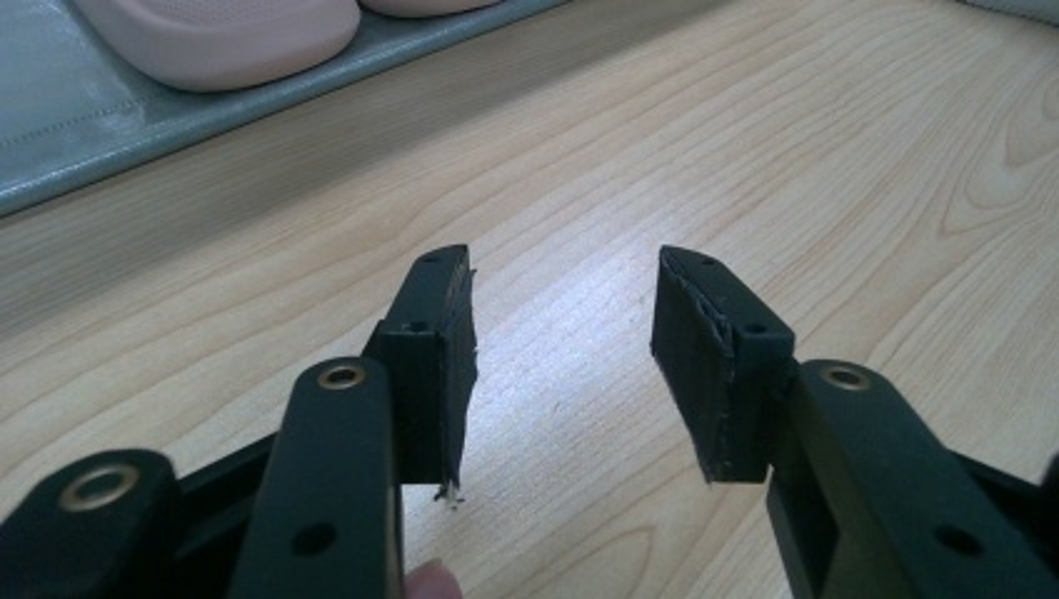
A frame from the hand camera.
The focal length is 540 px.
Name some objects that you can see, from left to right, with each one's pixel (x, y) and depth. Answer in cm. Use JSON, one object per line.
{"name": "gray fabric object", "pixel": [73, 113], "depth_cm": 19.4}
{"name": "pink shoe", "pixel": [198, 46], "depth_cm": 18.3}

